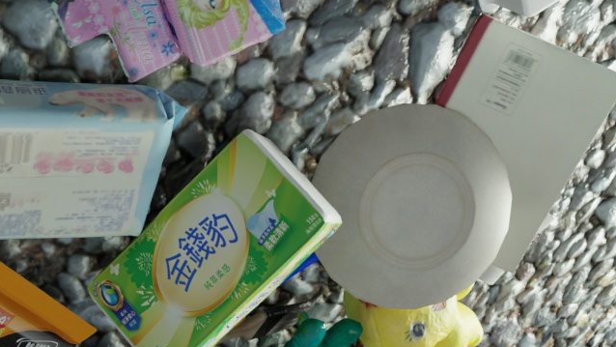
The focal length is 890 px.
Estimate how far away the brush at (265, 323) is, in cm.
85.6
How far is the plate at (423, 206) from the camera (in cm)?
79.4
